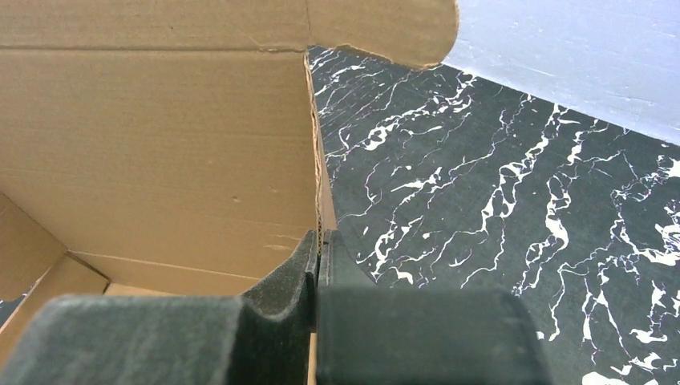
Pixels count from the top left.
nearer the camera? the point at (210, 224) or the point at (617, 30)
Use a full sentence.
Comparing how far the point at (210, 224) and the point at (617, 30) are from the camera, the nearer is the point at (210, 224).
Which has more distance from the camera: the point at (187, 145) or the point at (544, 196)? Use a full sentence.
Between the point at (544, 196) and the point at (187, 145), the object deeper in the scene is the point at (544, 196).
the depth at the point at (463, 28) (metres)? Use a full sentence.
The range from the camera to the point at (463, 28) is 0.463 m.
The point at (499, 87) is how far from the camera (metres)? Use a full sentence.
The point at (499, 87) sits 0.464 m from the camera.
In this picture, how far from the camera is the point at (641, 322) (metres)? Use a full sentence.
The distance from the camera to the point at (641, 322) comes out to 0.269 m.
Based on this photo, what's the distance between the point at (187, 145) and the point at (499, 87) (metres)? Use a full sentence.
In the real scene, the point at (187, 145) and the point at (499, 87) are separated by 0.433 m, point to point.
